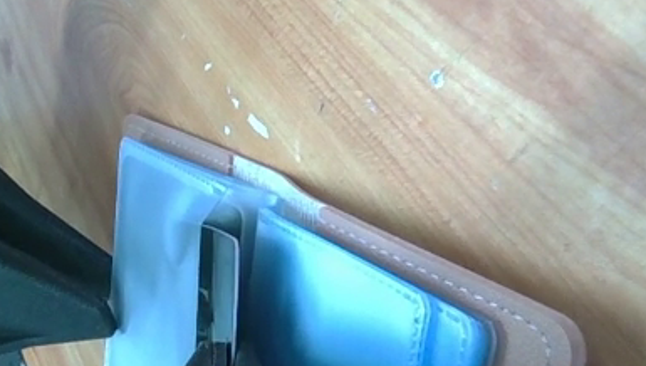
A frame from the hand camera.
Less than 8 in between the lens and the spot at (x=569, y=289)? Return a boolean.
True

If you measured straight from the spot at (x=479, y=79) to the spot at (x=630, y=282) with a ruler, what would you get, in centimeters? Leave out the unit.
4.0

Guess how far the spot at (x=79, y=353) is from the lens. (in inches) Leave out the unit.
10.7

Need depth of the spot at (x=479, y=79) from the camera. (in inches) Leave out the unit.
4.8

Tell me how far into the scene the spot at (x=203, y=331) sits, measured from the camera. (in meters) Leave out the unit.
0.170

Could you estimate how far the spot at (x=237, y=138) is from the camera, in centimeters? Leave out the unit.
17.6

